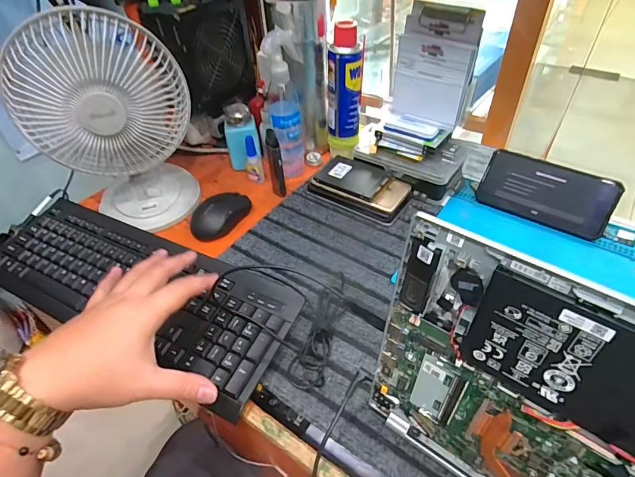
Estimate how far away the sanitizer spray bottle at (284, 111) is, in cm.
59.8
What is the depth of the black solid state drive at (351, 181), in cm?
58.7
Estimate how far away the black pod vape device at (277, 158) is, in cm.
58.5
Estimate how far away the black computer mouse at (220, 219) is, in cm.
57.3
